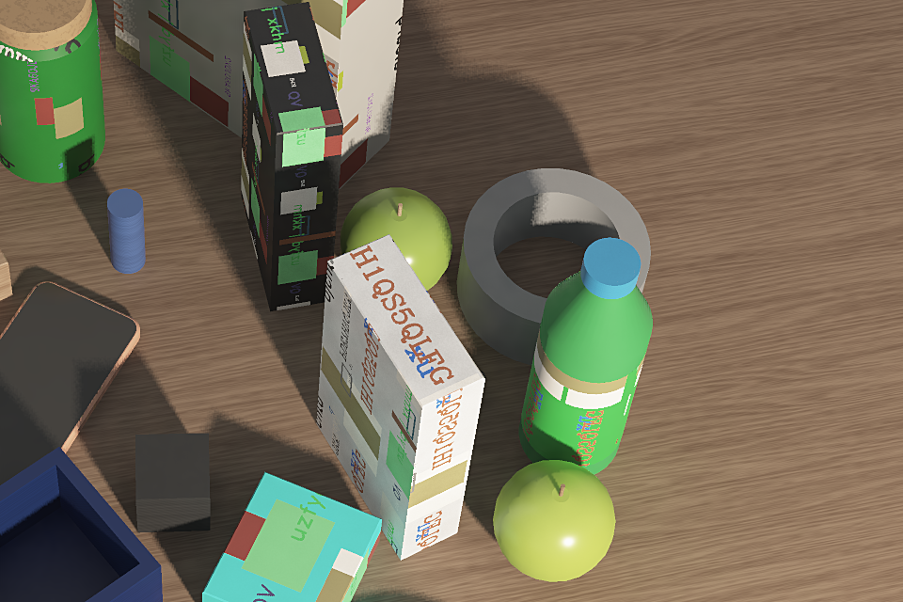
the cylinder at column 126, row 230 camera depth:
5 feet
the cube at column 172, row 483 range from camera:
4 feet
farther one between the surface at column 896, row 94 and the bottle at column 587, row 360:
the surface at column 896, row 94
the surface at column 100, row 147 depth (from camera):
5 feet
